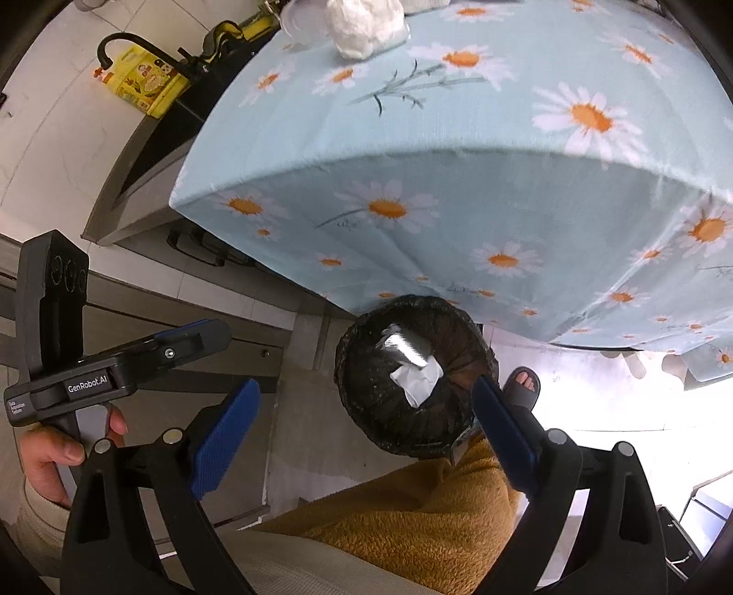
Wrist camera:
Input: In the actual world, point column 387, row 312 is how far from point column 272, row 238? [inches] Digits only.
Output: 9.9
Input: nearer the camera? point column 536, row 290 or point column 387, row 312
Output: point column 536, row 290
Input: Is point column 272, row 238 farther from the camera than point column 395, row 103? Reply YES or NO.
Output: YES
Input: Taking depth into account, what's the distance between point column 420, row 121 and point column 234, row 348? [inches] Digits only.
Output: 37.6
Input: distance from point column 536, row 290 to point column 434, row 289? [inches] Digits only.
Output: 5.6
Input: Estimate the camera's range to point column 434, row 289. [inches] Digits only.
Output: 13.8
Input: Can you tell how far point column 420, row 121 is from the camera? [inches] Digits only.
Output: 4.0
